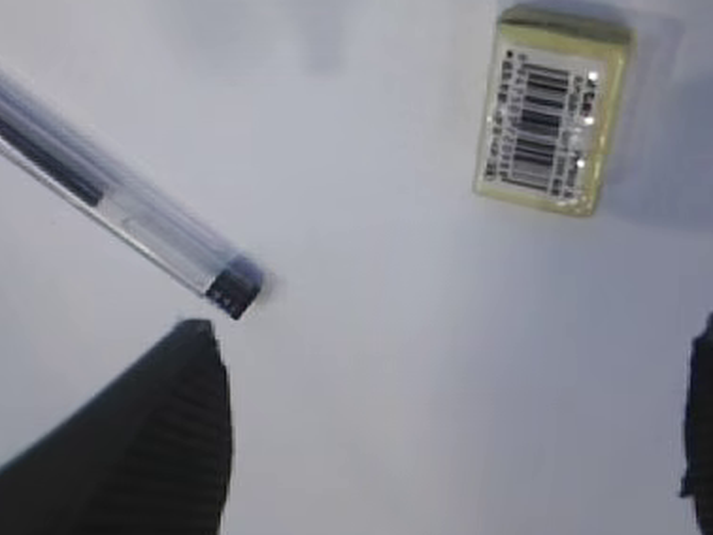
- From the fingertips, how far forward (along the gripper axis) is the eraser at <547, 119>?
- 4.2 centimeters
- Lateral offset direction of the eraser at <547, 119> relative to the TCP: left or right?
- right
